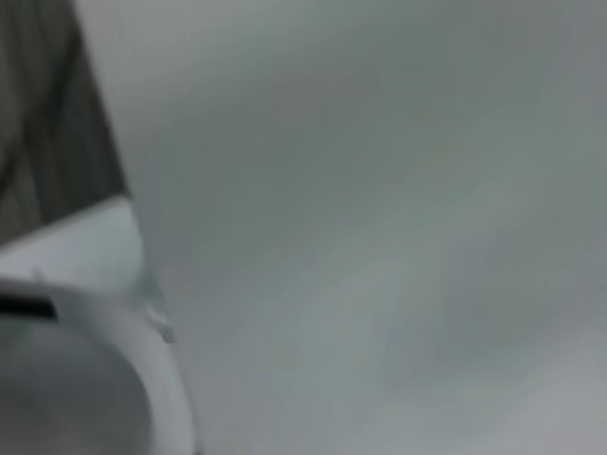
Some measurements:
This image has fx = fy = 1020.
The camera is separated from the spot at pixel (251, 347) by 0.299 m.
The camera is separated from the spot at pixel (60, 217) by 1.272 m.
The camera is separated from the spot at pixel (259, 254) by 0.302 m.
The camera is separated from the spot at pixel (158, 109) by 0.323 m.
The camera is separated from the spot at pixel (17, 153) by 1.312 m.
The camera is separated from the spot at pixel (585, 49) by 0.276 m.
